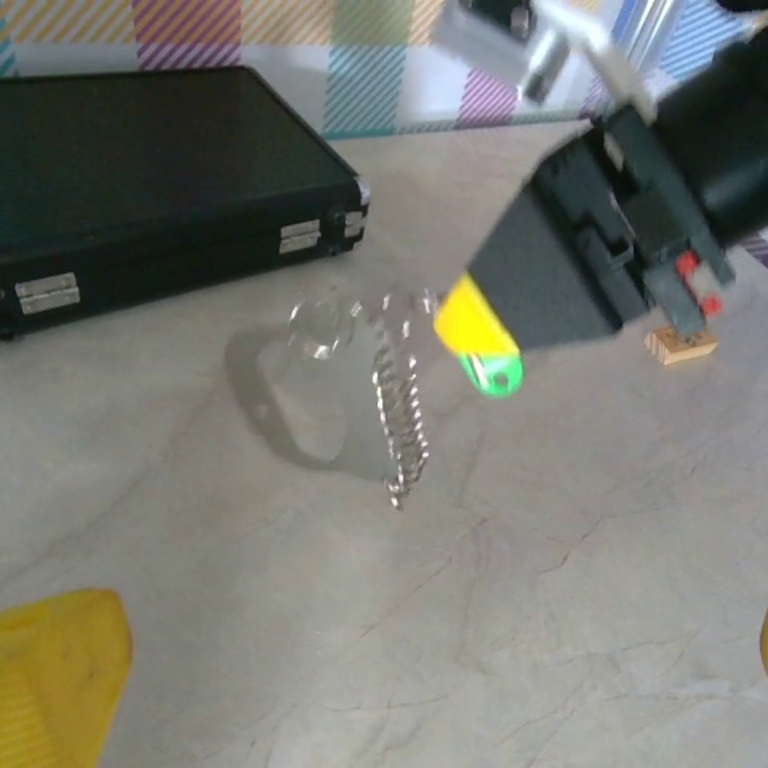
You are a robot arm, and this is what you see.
TCP to the black rectangular case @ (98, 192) along tool axis:
34.1 cm
L/R offset from the jaws to the black rectangular case:
left 21.6 cm
